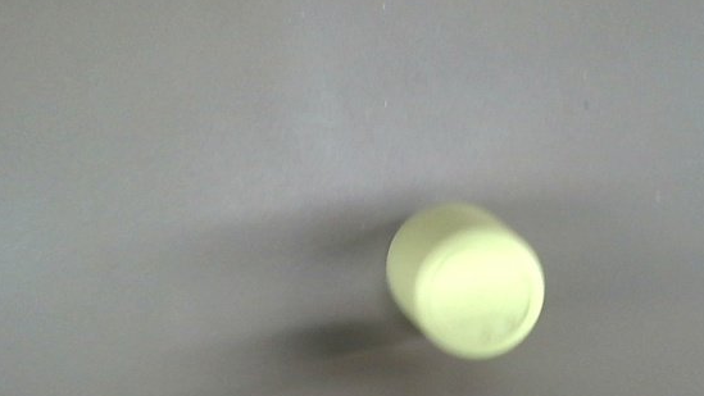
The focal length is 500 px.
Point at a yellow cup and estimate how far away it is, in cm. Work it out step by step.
Pixel: (469, 280)
Endpoints: (416, 328), (513, 231)
Apparent span = √((513 - 416)² + (328 - 231)²) = 137 px
Actual span ≈ 6.0 cm
Depth = focal length × actual span / apparent span = 500 × 6.0 / 137 = 21.9 cm
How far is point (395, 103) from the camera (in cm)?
28.3
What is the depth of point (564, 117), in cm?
28.7
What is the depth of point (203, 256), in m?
0.290
